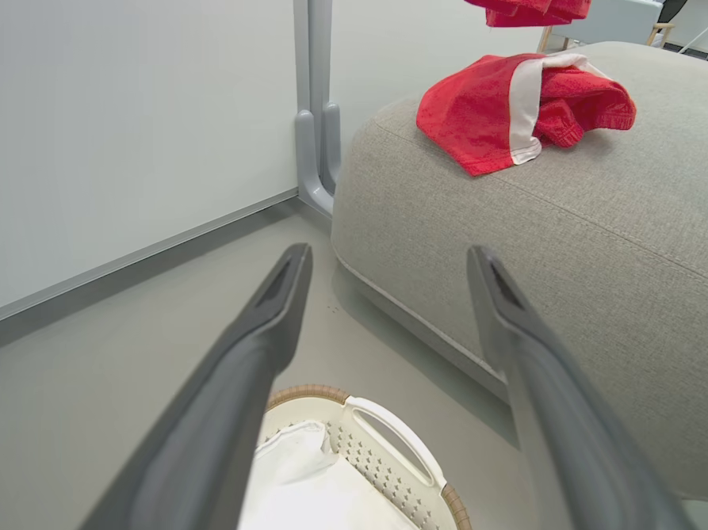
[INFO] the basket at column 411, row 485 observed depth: 37.8 cm
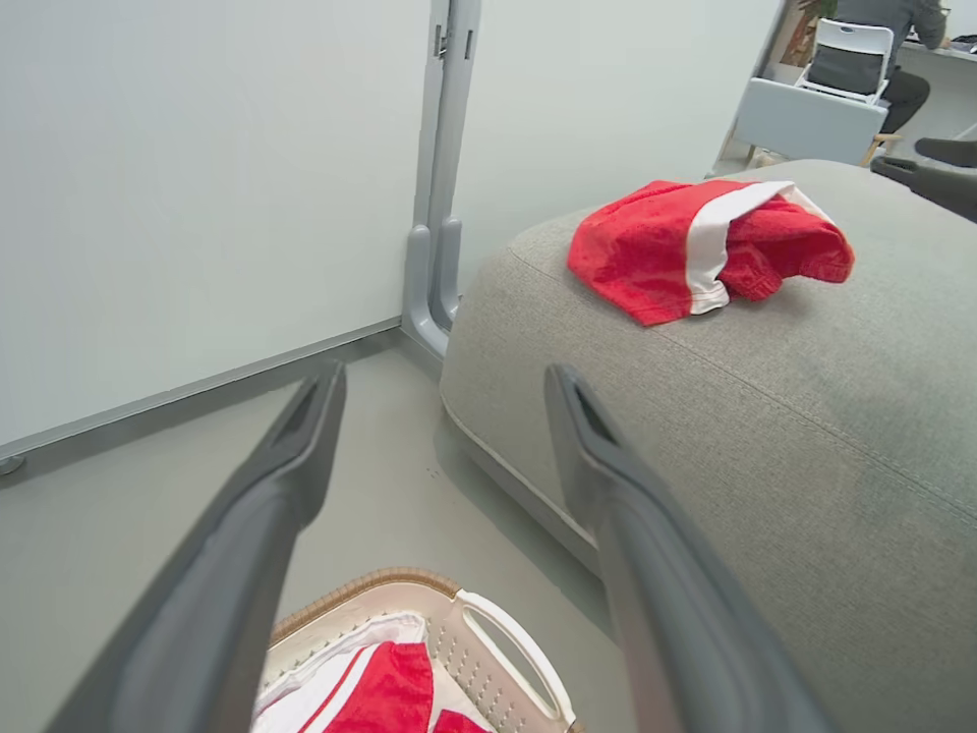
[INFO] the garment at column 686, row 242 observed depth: 39.0 cm
